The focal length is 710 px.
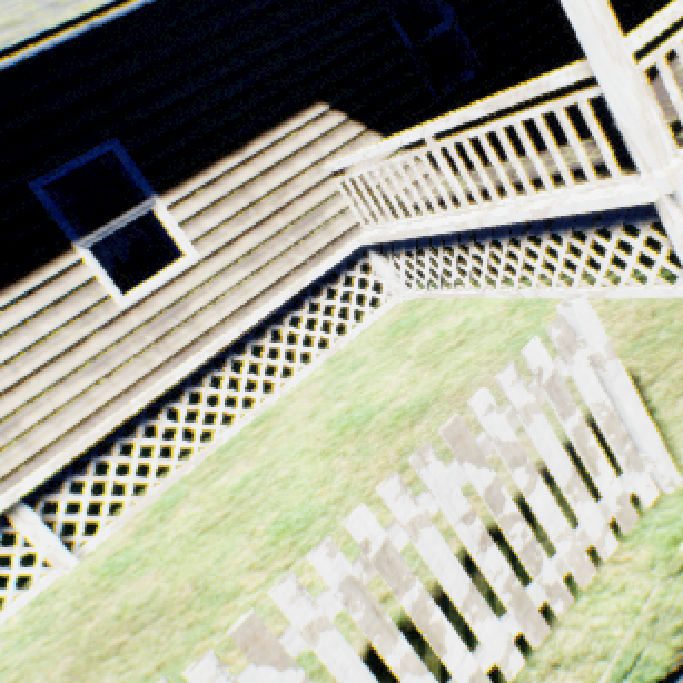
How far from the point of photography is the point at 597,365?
365 cm

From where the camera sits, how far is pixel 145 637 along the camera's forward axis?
6028 mm

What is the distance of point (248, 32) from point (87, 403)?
15.4 ft

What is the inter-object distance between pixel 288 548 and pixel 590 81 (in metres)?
8.30

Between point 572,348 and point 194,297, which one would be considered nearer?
point 572,348

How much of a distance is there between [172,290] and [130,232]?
33.4 ft

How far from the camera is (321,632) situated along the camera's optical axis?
9.90ft

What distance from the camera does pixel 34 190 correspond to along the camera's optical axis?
7781 mm

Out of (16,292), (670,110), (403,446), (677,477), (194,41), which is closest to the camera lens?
(677,477)

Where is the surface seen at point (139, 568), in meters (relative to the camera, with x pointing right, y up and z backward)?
(-1.85, -2.11, -7.21)

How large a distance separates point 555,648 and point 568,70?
3.84 meters

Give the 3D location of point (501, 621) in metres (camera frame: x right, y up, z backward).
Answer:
(0.79, -1.34, -3.47)

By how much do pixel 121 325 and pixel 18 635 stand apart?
3131 millimetres

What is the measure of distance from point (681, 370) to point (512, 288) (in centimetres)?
286

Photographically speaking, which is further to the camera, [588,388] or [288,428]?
[288,428]

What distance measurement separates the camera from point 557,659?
3465mm

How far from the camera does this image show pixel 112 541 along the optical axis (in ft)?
26.9

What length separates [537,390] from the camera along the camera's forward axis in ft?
11.4

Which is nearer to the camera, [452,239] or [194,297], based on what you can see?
[452,239]

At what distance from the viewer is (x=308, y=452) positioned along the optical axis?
7223 millimetres

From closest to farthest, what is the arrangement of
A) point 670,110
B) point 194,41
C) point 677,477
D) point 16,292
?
point 677,477, point 670,110, point 16,292, point 194,41

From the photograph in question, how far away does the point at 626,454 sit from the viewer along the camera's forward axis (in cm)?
371

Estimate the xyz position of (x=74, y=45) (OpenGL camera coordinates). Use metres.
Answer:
(-2.71, 3.08, -7.58)
